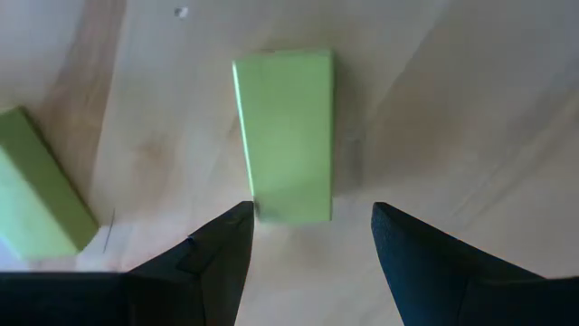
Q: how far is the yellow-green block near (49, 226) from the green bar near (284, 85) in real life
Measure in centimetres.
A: about 10.9 cm
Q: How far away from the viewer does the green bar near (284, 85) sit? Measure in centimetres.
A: about 8.7 cm
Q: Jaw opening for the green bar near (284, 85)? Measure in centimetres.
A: about 2.9 cm
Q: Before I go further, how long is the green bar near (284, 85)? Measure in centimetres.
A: about 6.0 cm
